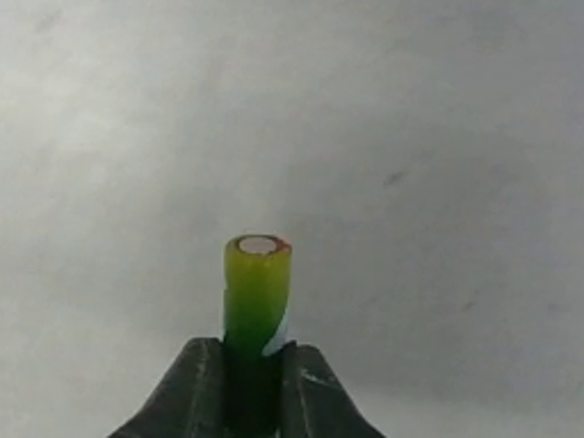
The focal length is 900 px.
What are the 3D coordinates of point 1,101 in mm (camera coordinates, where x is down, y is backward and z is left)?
(-19, -149, 48)

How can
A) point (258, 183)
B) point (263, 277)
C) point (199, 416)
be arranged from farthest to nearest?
point (258, 183) > point (263, 277) > point (199, 416)

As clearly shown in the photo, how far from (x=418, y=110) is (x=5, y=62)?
0.068 meters

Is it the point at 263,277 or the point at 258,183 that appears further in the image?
the point at 258,183

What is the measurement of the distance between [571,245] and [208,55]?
71 millimetres

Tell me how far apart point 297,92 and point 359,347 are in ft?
0.163

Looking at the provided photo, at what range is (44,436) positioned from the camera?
0.573 ft

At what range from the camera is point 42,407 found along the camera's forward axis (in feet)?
0.565

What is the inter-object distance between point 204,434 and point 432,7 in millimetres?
78

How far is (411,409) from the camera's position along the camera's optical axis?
0.173 metres

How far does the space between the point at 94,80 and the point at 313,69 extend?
0.036m

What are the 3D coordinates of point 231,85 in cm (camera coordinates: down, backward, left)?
(-2.2, -14.8, 1.0)

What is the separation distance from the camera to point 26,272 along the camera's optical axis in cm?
16.1

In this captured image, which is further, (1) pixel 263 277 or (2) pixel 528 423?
(2) pixel 528 423

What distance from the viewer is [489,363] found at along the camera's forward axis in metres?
0.169

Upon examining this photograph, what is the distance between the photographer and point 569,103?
0.491ft

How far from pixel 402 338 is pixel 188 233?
44 millimetres

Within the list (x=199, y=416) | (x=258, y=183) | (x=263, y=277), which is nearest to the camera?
(x=199, y=416)

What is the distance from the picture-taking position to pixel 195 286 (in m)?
0.162

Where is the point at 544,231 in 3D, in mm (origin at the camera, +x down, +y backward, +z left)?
(2, -159, -44)

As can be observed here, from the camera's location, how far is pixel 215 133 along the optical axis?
15.1cm

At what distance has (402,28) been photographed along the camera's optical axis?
14.5cm
